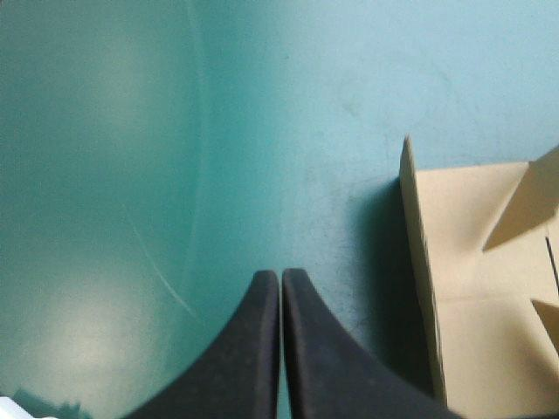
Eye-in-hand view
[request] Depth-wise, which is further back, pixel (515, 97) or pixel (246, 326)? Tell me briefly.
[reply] Pixel (515, 97) is the more distant one.
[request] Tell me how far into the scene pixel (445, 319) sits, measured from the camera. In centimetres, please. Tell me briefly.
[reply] Around 31.9 cm.
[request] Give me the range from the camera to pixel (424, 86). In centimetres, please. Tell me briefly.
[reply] Around 36.6 cm.
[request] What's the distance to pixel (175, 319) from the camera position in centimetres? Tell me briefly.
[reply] Close to 31.9 cm.
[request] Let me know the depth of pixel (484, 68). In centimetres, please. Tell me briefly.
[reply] Estimated at 37.1 cm.
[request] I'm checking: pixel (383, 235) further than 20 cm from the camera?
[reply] Yes.
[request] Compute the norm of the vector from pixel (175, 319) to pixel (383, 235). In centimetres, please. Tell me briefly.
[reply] Estimated: 16.9 cm.
